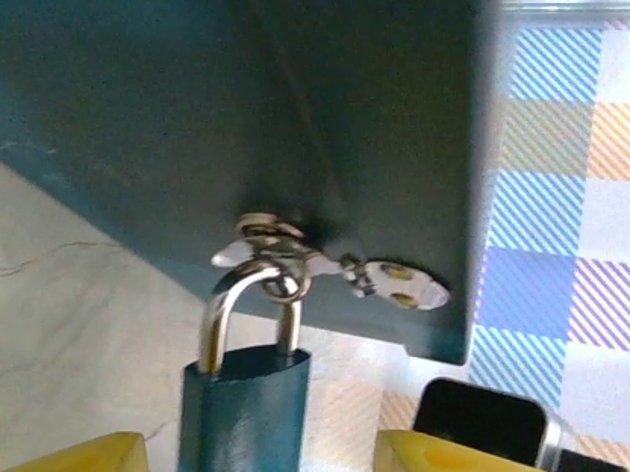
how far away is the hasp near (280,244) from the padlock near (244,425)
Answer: roughly 3.1 cm
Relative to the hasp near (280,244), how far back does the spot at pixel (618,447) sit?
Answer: roughly 50.1 cm
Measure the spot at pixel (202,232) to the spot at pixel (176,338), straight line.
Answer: roughly 6.1 cm
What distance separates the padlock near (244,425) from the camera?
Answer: roughly 9.8 cm
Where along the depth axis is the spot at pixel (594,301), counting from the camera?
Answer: roughly 63.6 cm
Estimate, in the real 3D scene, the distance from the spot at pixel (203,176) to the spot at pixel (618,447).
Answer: roughly 63.6 cm
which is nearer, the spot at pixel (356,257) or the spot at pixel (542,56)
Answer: the spot at pixel (356,257)
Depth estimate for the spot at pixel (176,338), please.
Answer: roughly 15.9 cm
